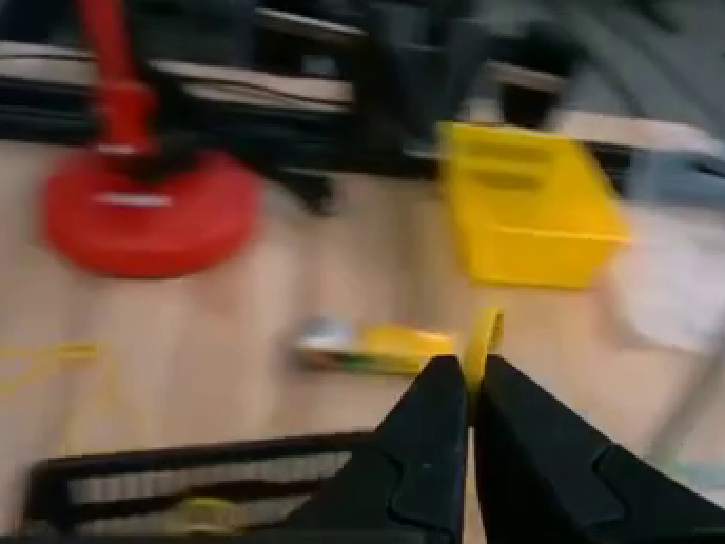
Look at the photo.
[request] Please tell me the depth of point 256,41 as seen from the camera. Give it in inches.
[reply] 15 inches.
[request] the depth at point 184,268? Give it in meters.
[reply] 0.46 meters.
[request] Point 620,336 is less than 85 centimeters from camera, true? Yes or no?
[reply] Yes.
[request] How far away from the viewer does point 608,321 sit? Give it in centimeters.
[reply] 48 centimeters.
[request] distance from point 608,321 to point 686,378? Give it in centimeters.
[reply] 7 centimeters.
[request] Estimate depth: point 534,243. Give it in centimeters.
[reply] 46 centimeters.
